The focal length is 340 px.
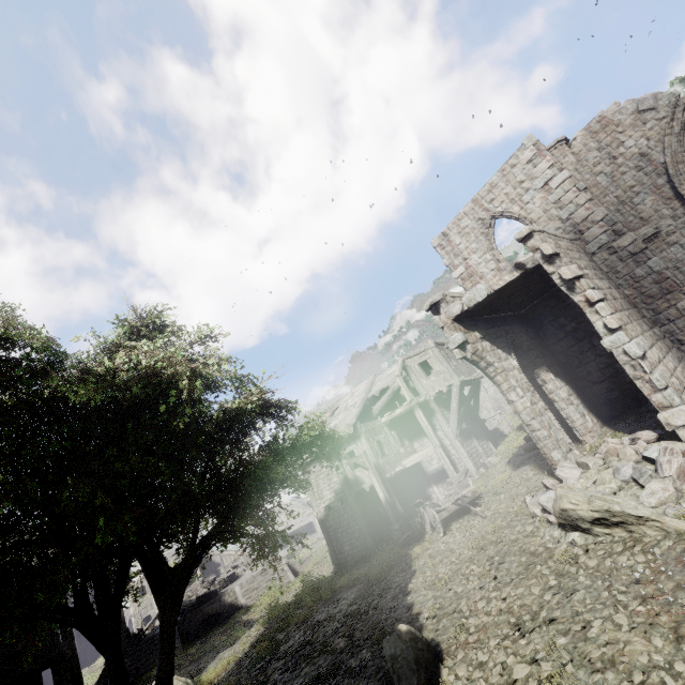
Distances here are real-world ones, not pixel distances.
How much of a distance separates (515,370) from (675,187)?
7.89 meters

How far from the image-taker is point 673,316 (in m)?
11.4

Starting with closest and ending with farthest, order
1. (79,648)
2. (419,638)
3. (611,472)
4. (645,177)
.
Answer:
(419,638) → (611,472) → (645,177) → (79,648)

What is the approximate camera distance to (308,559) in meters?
32.4

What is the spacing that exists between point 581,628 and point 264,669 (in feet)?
34.4

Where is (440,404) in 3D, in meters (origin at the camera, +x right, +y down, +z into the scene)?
(6.38, 4.01, 22.30)

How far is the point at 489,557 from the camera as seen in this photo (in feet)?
28.7

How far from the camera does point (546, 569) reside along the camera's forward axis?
669 centimetres

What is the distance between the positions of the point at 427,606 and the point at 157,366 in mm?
8420

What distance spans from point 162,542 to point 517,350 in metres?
12.8

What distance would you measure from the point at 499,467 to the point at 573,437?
5197 millimetres

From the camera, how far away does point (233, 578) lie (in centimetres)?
2962

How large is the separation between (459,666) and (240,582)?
1059 inches

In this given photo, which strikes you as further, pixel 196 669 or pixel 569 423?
pixel 196 669

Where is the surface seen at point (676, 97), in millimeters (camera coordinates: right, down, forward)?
(10788, -7888, 11047)

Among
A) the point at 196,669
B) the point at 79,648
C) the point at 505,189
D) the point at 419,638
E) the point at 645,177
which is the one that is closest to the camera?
the point at 419,638

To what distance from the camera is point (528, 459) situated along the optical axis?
50.1ft

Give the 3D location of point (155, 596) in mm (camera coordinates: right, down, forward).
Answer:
(-4254, 5790, 7801)

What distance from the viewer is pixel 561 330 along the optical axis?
13.9 m

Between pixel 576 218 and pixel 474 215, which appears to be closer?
pixel 576 218

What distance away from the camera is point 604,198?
12656 mm

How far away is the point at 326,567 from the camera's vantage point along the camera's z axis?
24.4 metres

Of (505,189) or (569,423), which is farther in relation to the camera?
(505,189)
